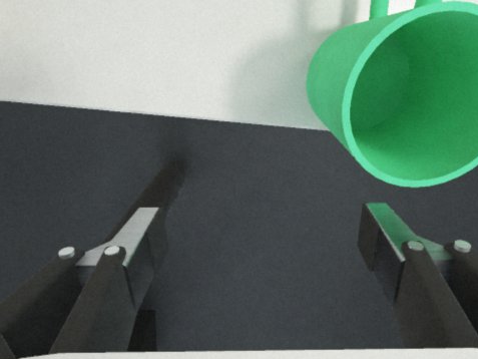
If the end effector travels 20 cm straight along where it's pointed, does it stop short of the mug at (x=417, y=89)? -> no
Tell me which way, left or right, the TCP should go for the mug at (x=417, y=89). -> right
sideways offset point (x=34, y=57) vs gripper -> left by 14.9 cm
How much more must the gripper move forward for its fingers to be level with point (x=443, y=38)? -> about 5.0 cm
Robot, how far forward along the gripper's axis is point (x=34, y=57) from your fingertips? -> about 10.7 cm
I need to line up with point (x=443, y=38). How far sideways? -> right by 8.7 cm
